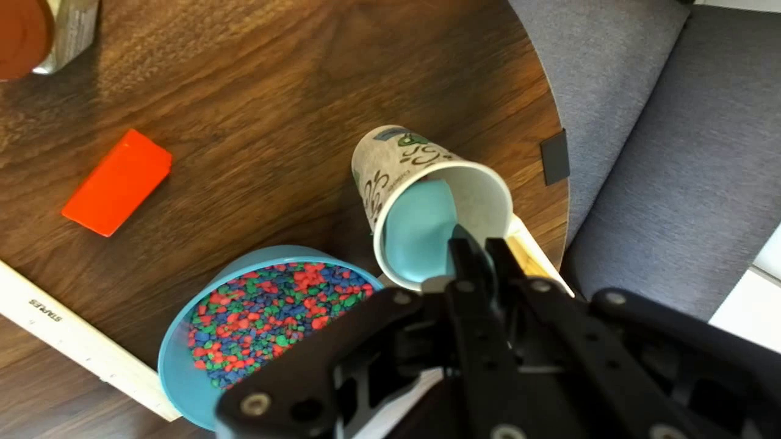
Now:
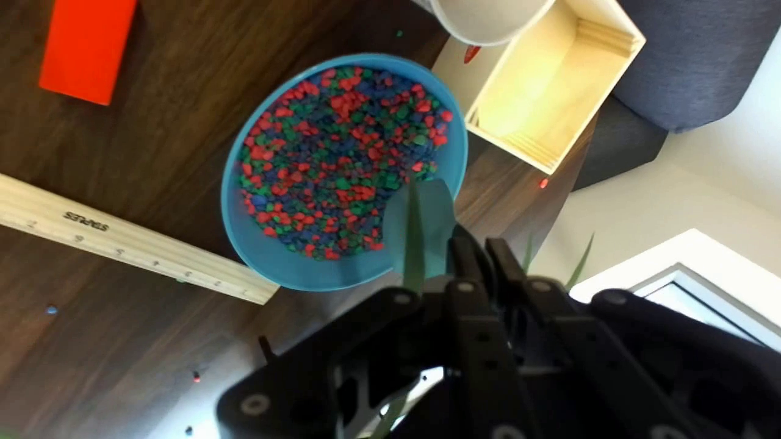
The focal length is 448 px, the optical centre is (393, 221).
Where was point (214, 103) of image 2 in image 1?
[198, 247]
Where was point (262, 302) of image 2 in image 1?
[170, 419]
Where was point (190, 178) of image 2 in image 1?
[152, 298]
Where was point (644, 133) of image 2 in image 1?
hidden
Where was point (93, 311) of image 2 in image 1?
[9, 386]
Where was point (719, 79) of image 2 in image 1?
hidden
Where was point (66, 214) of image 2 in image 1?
[31, 300]
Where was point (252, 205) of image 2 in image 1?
[194, 339]
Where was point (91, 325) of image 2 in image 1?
[0, 398]
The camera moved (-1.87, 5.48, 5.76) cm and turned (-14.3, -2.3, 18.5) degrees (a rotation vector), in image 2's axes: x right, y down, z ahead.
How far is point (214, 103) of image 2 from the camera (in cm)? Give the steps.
Same point in image 1: (198, 247)
Lens distortion: small
With the camera's turn undone = (198, 247) rotated by (14.3, 2.3, -18.5) degrees = (219, 194)
Disparity in y = 194 - 103 = 91 px
Pixels from centre = 194 - 221 = -27 px
Depth = (focal length * move down - pixels from centre * move ahead) / disparity = (448 * 5.48 - (-27) * 5.76) / 91 = (2455.04 - (-155.52)) / 91 = 2610.56 / 91 = 28.7 cm
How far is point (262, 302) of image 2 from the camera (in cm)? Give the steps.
Same point in image 1: (170, 419)
Lens distortion: small
With the camera's turn undone = (170, 419) rotated by (14.3, 2.3, -18.5) degrees = (259, 346)
Disparity in y = 346 - 302 = 44 px
Pixels from centre = 346 - 221 = 125 px
Depth = (focal length * move down - pixels from centre * move ahead) / disparity = (448 * 5.48 - 125 * 5.76) / 44 = (2455.04 - 720) / 44 = 1735.04 / 44 = 39.4 cm
